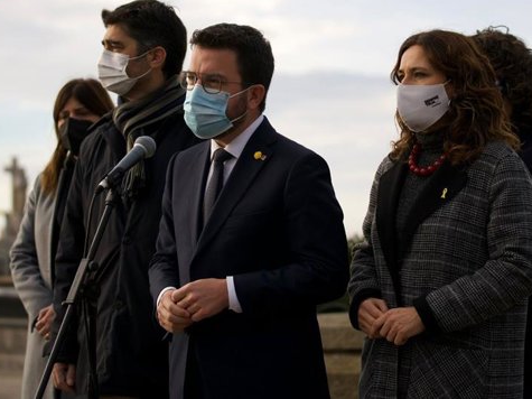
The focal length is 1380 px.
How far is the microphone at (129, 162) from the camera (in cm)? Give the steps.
Opposite edges: (150, 137), (106, 189)
True size across the view ≈ 24.7 cm
Size in the image = √((150 - 106)² + (189 - 137)²) = 68 px
Distance = focal length × true size / size in the image = 1380 × 24.7 / 68 = 501.3 cm
